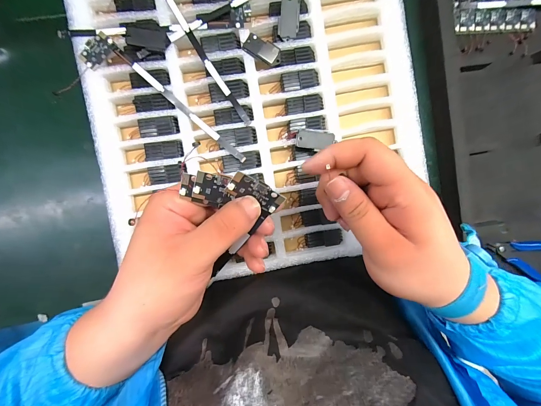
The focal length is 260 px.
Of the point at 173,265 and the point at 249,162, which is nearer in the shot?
the point at 173,265

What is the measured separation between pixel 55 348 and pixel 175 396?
0.089 metres

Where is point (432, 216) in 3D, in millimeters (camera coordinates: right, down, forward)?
(101, 9, 161)

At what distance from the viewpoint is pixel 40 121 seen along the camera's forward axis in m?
0.346

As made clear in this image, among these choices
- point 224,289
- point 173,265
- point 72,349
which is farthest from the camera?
point 224,289

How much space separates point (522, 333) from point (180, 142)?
0.331m

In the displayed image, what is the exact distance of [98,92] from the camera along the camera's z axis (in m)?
0.263

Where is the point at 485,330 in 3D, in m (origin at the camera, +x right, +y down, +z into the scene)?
(0.157, 0.093, 0.189)

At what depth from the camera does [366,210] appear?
0.568 feet

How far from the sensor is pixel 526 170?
365 millimetres

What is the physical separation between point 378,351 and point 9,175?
0.475m

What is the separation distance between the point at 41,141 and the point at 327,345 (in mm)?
430

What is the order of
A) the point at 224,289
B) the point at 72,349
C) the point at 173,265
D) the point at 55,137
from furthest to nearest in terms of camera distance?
the point at 55,137
the point at 224,289
the point at 72,349
the point at 173,265

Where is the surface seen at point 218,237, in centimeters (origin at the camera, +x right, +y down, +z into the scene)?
(-3.1, 2.1, 15.6)

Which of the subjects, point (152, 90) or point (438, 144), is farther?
point (438, 144)

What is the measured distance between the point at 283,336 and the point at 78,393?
0.150 m

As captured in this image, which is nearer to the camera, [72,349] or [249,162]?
[72,349]

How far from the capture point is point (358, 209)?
0.175 meters

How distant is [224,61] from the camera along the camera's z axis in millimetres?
271

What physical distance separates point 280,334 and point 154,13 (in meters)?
0.334

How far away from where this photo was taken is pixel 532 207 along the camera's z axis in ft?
1.241

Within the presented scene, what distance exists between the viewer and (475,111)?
347 mm

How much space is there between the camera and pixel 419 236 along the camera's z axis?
0.161m
